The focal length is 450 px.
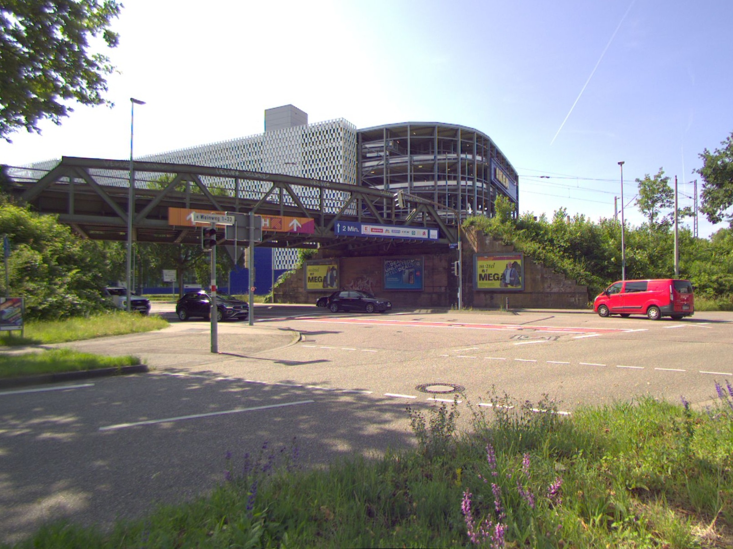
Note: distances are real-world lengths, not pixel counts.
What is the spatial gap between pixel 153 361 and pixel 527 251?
29690mm

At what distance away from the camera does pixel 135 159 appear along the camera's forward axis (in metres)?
27.4

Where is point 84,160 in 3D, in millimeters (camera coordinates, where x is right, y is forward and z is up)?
(-15592, 26305, 6069)

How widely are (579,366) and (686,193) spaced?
58.6 m

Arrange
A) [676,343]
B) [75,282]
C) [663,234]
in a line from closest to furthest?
[676,343] → [75,282] → [663,234]

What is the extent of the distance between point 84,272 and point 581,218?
3612 centimetres

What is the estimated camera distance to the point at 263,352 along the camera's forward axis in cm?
1136

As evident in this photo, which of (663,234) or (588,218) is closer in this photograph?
(588,218)

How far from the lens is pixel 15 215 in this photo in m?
21.5

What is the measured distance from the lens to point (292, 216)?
3098cm

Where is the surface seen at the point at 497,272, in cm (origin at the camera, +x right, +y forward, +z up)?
(1025, 3470, 12)

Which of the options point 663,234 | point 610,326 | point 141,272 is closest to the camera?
point 610,326

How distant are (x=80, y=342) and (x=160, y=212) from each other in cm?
1791

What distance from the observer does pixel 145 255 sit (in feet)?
213

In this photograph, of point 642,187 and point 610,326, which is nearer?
point 610,326

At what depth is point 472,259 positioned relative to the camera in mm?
35559

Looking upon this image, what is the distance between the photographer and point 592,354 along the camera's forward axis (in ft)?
32.5

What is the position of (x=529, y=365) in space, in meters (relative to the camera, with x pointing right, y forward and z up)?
(3.18, 8.58, -1.70)

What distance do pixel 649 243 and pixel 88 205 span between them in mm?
40602

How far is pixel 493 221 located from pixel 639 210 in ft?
55.5

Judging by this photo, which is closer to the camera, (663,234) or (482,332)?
(482,332)

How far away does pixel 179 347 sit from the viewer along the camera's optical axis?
12.1 meters

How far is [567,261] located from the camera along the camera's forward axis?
108 ft
